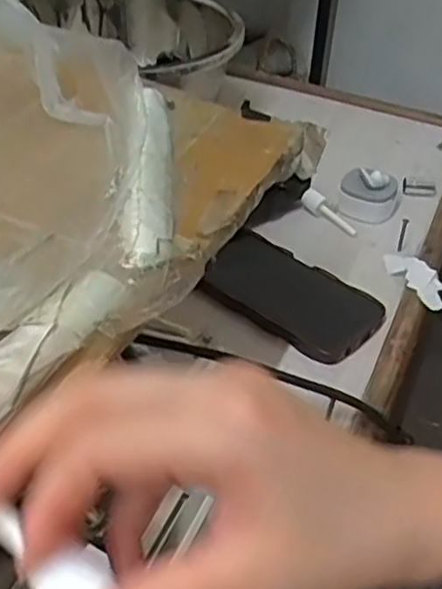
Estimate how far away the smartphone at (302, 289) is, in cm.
56.9
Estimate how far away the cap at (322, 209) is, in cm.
67.1
